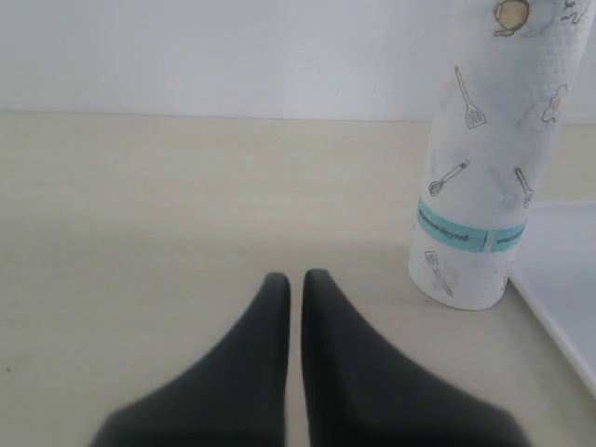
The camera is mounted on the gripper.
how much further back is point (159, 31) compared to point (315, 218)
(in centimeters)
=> Just about 14.7 centimeters.
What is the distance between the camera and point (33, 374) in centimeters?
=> That's 29.6 centimeters.
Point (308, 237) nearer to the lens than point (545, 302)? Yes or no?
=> No
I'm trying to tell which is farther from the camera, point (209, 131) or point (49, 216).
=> That would be point (209, 131).
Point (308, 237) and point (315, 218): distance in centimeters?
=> Best guess: 3.4 centimeters.
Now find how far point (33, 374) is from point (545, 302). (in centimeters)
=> Just about 37.0 centimeters.
